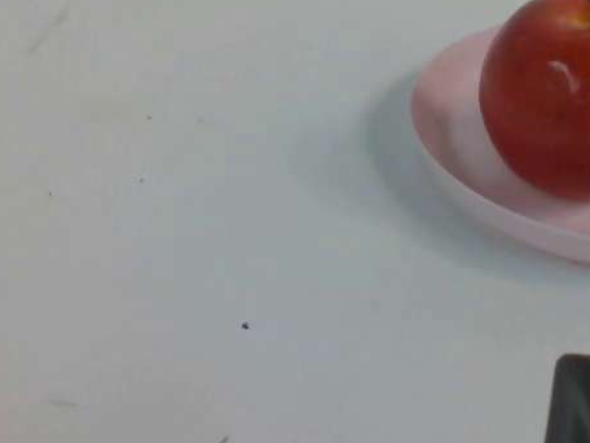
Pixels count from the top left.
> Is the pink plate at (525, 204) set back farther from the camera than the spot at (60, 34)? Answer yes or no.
no
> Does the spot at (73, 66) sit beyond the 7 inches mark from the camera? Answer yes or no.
yes
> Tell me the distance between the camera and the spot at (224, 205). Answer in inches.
13.4
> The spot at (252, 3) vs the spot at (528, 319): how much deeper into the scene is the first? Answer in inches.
8.3
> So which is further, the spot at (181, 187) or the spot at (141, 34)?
spot at (141, 34)
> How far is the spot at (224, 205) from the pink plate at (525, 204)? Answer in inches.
5.0
